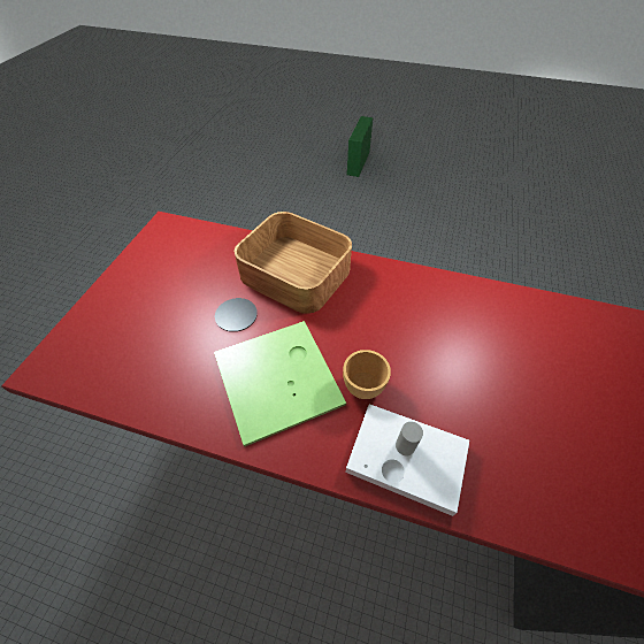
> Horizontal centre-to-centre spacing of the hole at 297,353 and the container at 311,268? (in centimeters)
24.8 cm.
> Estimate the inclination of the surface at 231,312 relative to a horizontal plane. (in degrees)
0°.
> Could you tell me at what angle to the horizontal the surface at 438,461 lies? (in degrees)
0°.
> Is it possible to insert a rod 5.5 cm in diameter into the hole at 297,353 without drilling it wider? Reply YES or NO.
NO.
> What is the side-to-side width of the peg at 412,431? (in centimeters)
3.5 cm.
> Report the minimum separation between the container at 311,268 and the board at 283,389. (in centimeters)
2.9 cm.
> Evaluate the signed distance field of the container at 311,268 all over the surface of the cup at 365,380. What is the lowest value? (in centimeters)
17.3 cm.
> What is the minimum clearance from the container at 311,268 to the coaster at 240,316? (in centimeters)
3.5 cm.
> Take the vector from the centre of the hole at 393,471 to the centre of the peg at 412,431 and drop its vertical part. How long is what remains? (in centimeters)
5.1 cm.
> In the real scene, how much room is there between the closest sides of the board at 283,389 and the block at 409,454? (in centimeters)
4.2 cm.
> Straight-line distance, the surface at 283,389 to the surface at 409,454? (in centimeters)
26.7 cm.
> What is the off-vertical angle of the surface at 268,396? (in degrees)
90°.
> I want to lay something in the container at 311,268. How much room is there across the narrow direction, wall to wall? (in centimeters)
19.3 cm.
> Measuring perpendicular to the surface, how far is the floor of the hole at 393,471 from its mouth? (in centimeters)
1.3 cm.
